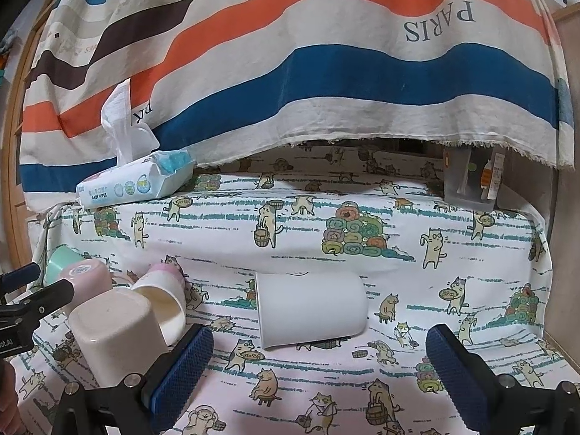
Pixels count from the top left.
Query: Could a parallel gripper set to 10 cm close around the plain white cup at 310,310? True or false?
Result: true
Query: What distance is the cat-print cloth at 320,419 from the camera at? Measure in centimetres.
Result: 17.6 cm
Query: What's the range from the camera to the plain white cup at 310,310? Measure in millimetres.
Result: 241 mm
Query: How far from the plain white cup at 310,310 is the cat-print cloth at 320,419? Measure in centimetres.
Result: 10.4 cm
